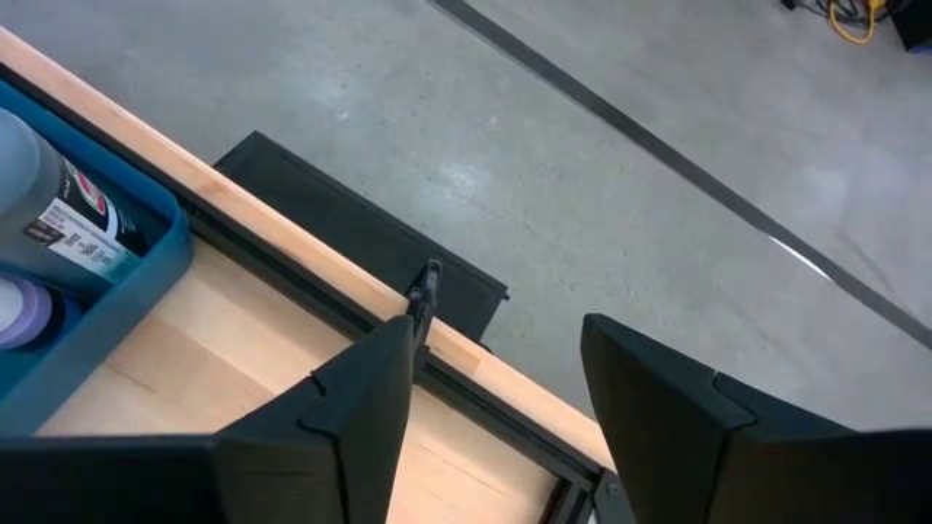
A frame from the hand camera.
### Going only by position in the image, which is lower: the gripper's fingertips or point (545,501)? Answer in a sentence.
In the image, point (545,501) appears lower than the gripper's fingertips.

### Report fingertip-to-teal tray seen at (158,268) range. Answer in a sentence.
The gap from the gripper tips to the teal tray seen at (158,268) is around 23 cm.

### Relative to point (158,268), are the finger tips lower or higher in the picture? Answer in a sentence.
The finger tips are lower in the picture.

